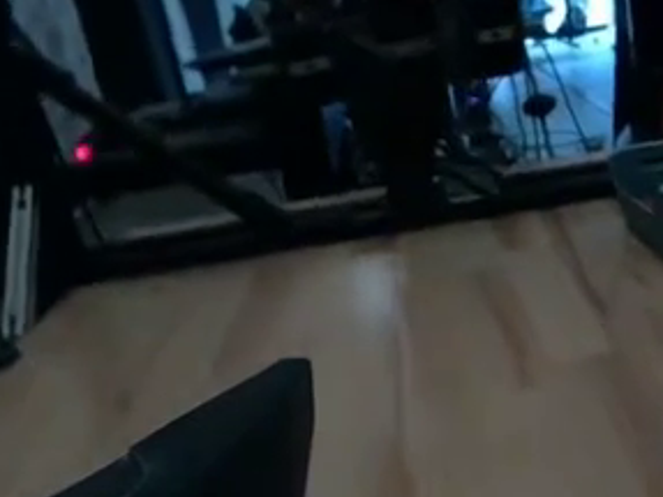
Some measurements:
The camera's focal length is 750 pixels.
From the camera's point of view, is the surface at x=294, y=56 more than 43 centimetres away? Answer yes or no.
Yes

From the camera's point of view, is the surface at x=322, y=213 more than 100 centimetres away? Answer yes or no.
No

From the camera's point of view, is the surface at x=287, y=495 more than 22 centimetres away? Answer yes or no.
No

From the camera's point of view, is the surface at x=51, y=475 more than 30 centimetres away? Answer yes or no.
Yes

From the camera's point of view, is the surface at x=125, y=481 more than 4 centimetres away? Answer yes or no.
Yes

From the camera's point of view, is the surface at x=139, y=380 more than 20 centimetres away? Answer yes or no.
Yes

